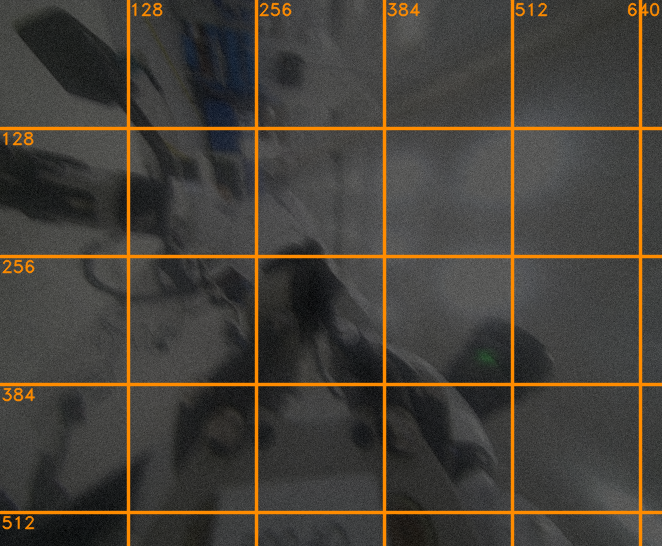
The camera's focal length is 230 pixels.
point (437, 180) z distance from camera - 3.07 m
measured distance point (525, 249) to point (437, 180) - 1.33 m
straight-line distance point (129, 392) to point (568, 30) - 3.84 m
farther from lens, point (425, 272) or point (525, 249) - point (425, 272)
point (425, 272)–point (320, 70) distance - 3.61 m
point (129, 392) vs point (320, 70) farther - point (320, 70)
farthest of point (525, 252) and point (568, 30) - point (525, 252)
